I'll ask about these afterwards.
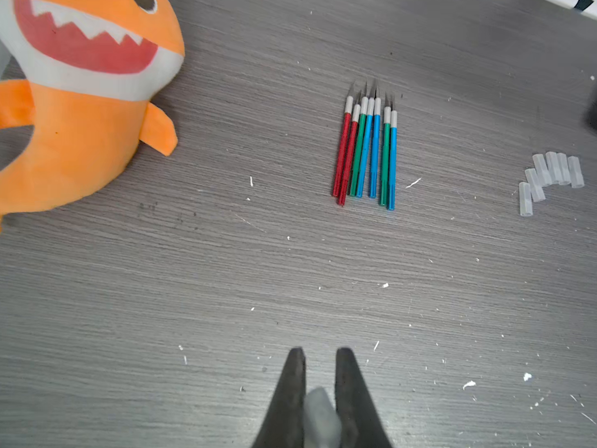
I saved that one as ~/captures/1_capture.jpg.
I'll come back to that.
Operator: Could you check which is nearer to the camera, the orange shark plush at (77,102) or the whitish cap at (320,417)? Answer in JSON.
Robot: {"value": "whitish cap"}
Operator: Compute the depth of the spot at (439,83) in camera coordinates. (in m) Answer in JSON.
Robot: {"value_m": 0.34}
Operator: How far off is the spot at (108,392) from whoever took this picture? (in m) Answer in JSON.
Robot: {"value_m": 0.25}
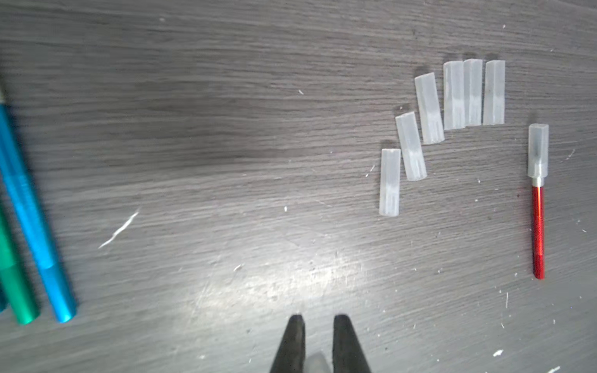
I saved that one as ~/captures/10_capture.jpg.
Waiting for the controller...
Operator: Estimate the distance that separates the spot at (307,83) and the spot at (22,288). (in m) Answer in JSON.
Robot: {"value_m": 0.16}
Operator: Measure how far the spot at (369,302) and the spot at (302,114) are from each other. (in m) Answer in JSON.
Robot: {"value_m": 0.13}
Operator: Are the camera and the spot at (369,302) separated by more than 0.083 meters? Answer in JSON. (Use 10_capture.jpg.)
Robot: {"value": true}
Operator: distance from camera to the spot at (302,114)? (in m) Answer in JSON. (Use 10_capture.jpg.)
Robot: {"value_m": 0.14}
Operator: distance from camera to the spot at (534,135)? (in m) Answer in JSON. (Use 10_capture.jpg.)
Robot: {"value_m": 0.19}
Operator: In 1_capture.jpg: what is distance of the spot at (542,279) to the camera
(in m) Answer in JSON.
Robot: {"value_m": 0.32}
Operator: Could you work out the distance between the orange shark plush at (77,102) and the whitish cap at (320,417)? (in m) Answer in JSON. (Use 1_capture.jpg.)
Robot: {"value_m": 0.26}
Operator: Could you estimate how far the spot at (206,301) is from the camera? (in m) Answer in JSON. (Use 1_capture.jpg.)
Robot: {"value_m": 0.27}
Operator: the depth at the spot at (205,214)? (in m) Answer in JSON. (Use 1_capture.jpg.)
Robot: {"value_m": 0.28}
